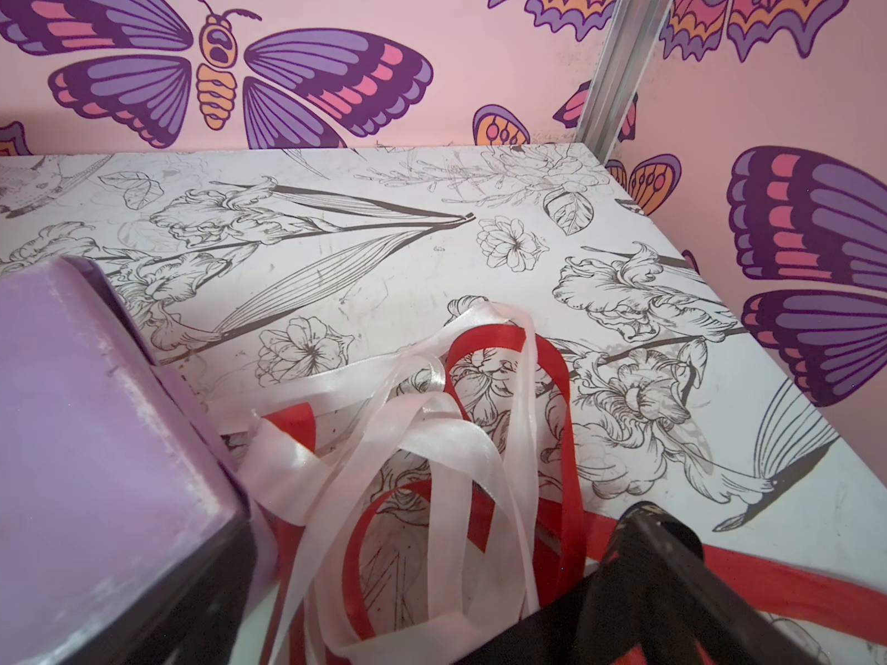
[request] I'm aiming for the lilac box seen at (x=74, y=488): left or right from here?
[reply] Looks like left.
